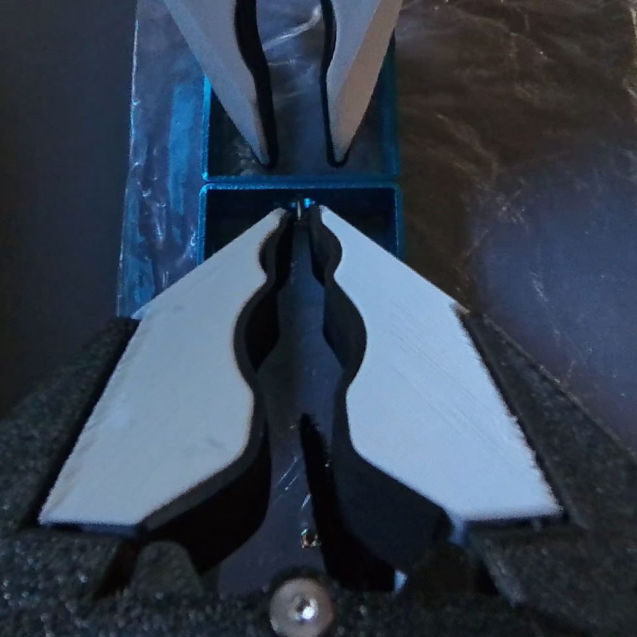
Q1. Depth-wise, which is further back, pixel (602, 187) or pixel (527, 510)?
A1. That would be pixel (602, 187).

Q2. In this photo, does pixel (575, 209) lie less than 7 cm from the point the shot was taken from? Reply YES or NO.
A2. NO.

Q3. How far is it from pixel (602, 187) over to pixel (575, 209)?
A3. ~1.2 cm

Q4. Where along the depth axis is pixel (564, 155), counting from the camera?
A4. Estimated at 17.5 cm.

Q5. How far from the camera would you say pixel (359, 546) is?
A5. I'd estimate 15.8 cm.

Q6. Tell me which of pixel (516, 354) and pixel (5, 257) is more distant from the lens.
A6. It would be pixel (5, 257).

